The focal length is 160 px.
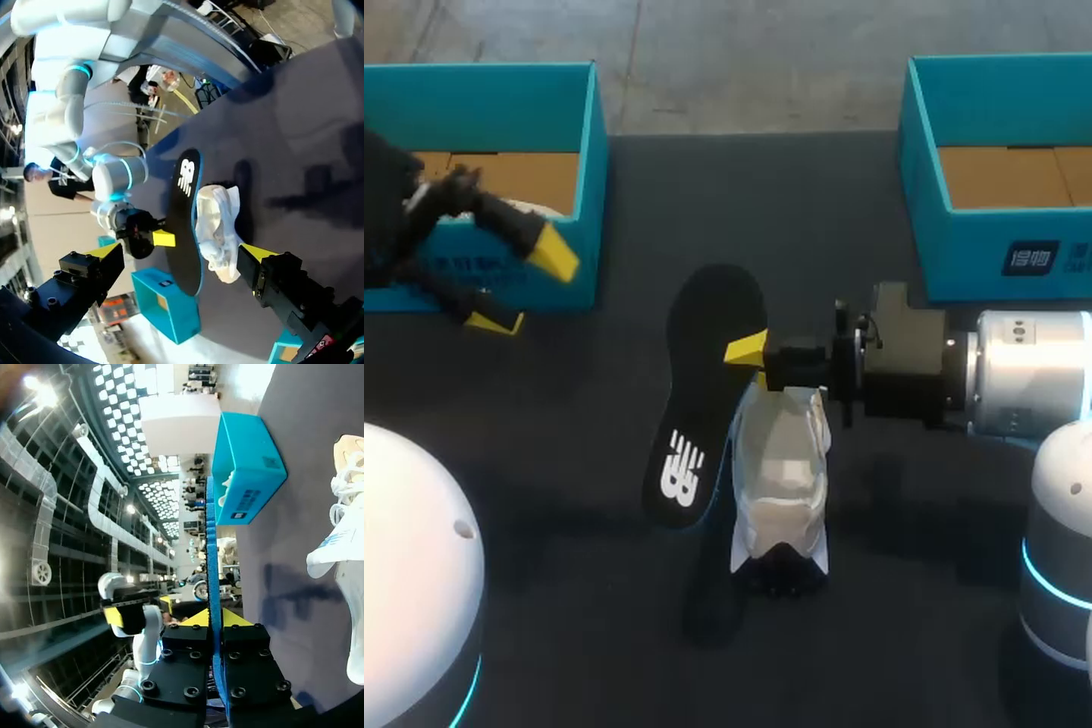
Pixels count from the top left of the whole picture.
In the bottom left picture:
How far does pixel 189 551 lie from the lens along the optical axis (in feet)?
25.60

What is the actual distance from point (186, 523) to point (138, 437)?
4.76 meters

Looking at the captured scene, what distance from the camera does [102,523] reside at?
20.635ft

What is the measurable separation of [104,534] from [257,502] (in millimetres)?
7176

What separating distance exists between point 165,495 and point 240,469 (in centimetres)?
813.2

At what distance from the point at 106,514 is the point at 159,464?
11.103 feet

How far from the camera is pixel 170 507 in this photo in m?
8.22

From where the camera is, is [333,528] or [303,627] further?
[303,627]

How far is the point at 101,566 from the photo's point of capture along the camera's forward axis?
21.000ft

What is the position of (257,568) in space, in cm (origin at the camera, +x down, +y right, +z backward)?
(8.9, 29.3, -57.2)

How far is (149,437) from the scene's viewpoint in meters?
4.59

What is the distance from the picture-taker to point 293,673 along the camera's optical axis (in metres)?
0.25

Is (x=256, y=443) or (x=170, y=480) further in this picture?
(x=170, y=480)

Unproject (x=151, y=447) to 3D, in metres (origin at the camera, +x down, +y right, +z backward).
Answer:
(-3.580, -1.292, -5.064)

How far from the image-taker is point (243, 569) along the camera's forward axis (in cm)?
75.8

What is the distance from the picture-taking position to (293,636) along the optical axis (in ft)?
0.98

